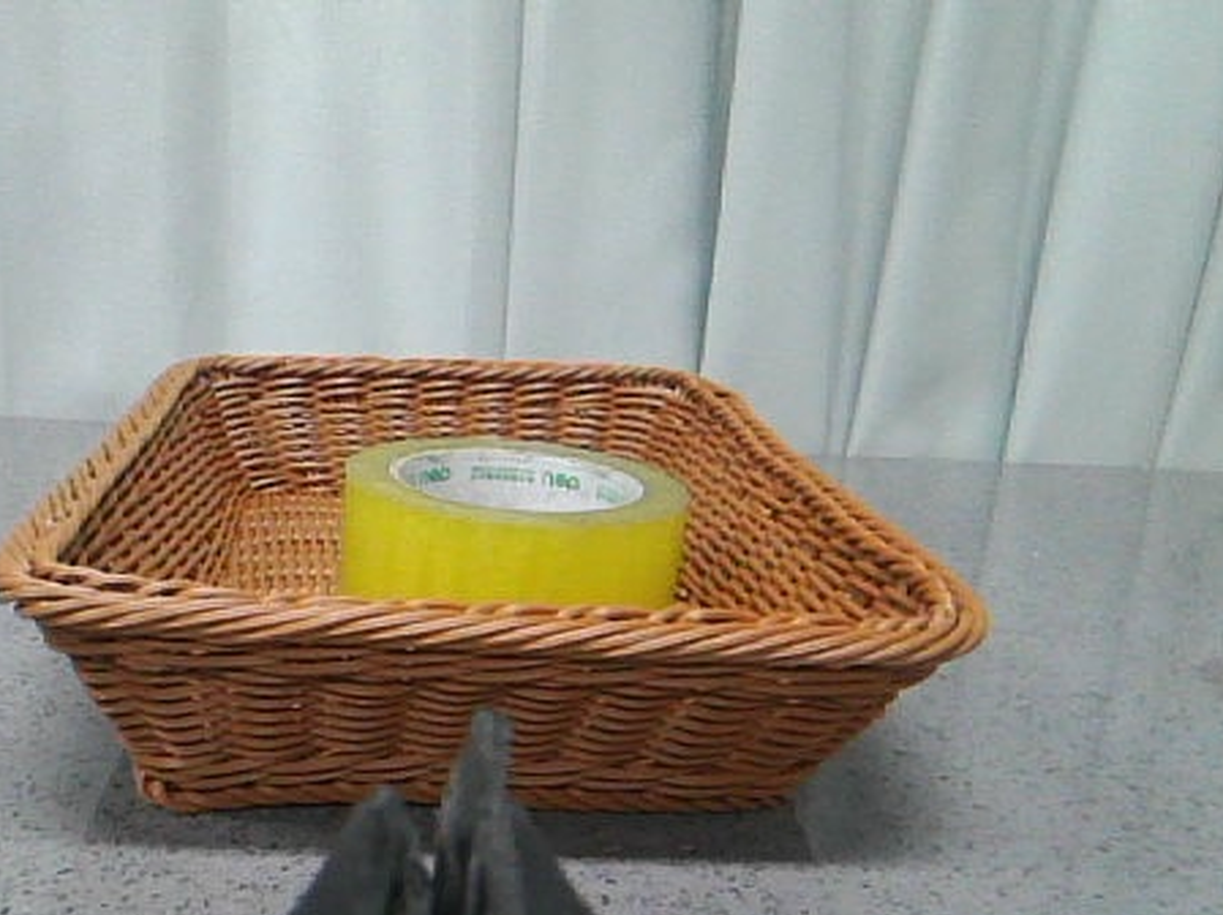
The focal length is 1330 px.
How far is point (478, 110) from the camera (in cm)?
72.5
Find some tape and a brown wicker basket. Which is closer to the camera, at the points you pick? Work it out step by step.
Tape: at (453, 518), depth ~ 38.3 cm
Brown wicker basket: at (211, 693), depth ~ 31.3 cm
Compare the depths: 31.3 < 38.3
Answer: brown wicker basket
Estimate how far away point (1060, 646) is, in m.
0.50
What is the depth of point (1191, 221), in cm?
76.3
